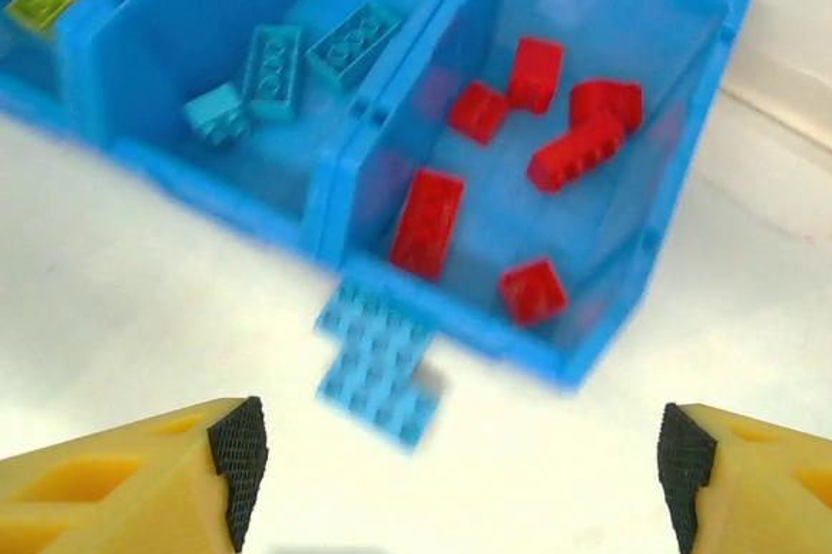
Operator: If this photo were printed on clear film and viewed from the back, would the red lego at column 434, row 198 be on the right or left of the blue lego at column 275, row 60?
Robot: left
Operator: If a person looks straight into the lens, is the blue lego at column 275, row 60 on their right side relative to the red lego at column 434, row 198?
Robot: yes
